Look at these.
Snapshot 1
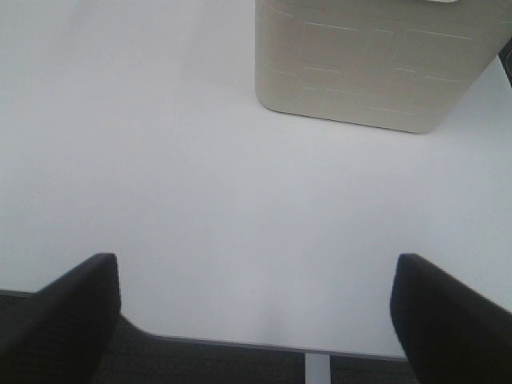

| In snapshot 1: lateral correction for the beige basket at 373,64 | right |
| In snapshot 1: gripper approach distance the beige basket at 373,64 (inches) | 10.8 |
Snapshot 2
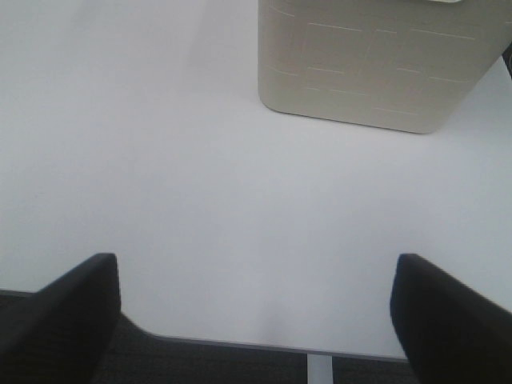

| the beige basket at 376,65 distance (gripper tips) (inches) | 11.8 |
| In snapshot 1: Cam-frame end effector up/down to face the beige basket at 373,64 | up |
